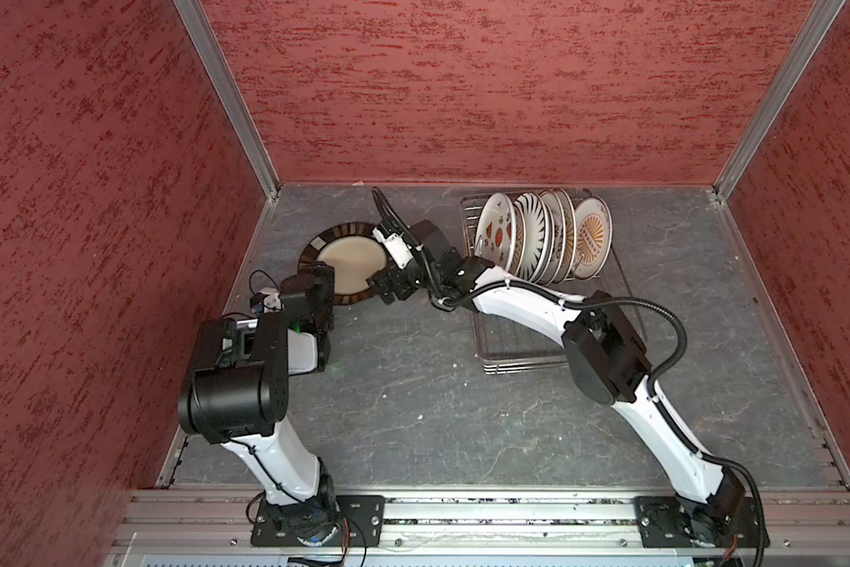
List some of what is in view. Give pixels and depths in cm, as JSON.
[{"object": "aluminium base rail", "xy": [411, 524], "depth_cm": 76.5}, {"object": "white rear sunburst plate", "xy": [594, 229], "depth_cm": 101.1}]
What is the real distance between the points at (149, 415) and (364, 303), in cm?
41.3
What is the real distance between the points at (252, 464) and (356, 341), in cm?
41.0
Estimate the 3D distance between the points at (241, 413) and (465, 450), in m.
0.46
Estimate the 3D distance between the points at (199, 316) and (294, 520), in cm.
47.5
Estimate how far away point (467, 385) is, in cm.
90.3
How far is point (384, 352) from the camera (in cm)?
94.7
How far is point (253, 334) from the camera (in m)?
0.53
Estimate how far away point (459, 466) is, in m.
0.81
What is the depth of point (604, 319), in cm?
65.5
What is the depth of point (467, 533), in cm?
74.5
